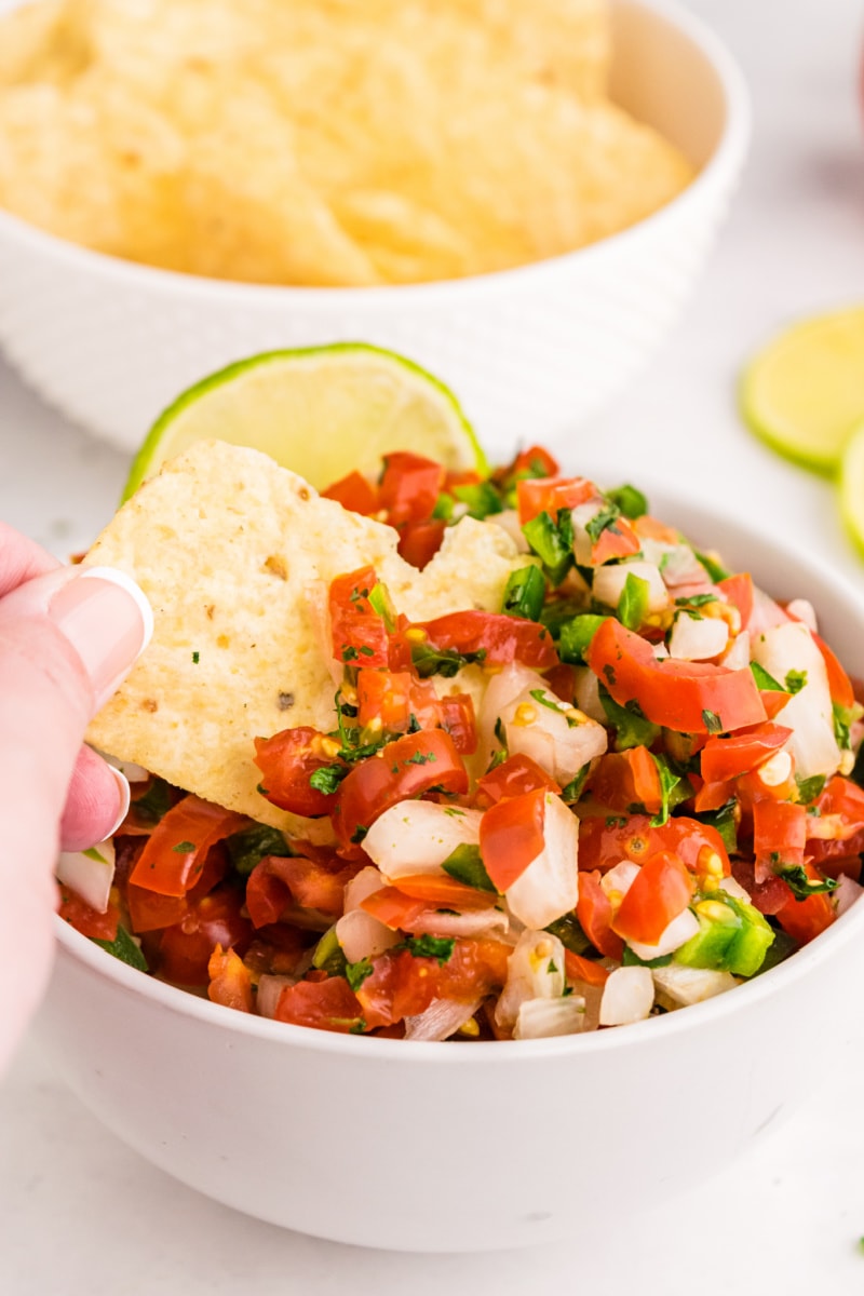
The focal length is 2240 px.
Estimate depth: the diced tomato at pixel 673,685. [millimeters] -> Approximately 264 millimeters.
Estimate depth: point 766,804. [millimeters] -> Approximately 266 millimeters.
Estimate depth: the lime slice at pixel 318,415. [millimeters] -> Approximately 326 millimeters.
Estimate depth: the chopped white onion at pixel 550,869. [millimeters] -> Approximately 249 millimeters.
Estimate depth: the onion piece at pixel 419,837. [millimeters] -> Approximately 251 millimeters.
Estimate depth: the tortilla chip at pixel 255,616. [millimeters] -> Approximately 275 millimeters.
